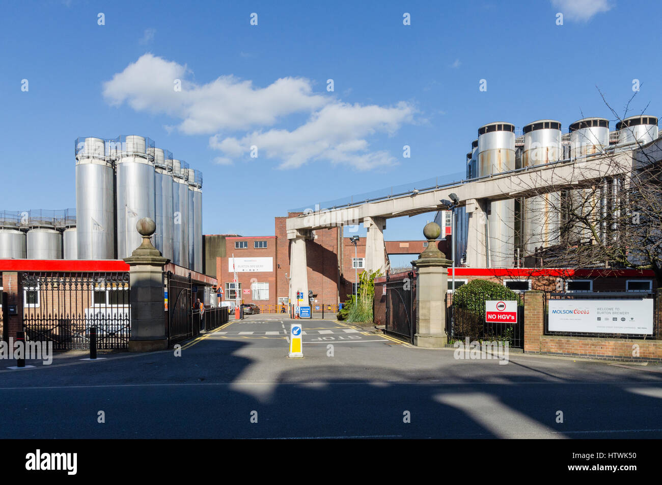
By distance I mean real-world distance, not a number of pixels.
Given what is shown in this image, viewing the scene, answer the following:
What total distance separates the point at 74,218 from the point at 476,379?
2112 inches

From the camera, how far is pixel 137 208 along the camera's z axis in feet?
138

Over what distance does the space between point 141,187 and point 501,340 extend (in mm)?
35086

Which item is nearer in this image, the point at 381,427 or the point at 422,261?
the point at 381,427

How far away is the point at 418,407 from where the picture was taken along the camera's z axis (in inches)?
313

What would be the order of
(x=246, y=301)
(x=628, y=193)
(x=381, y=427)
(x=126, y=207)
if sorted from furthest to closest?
(x=246, y=301), (x=126, y=207), (x=628, y=193), (x=381, y=427)

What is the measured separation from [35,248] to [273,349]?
146ft

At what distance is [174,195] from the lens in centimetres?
4997

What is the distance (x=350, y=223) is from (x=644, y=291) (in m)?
31.4

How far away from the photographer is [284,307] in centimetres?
5959

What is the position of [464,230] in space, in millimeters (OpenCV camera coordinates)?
(13460, -1231, 49188)

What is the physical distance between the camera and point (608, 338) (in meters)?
14.2

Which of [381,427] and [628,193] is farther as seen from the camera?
[628,193]

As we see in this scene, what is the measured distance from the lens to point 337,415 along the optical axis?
24.2 feet

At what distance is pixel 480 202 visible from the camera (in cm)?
3512

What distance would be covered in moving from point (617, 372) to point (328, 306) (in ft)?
153

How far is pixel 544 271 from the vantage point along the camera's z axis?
20.4 metres

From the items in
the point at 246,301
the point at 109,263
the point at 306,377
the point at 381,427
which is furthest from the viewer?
the point at 246,301

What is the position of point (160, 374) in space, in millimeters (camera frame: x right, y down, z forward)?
(-4010, 3093, 11500)

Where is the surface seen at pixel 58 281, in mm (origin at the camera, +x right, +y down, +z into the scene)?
(-8794, 1267, 15781)

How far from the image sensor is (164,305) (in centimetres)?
1572

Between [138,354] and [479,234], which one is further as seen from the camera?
[479,234]

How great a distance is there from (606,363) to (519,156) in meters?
32.6
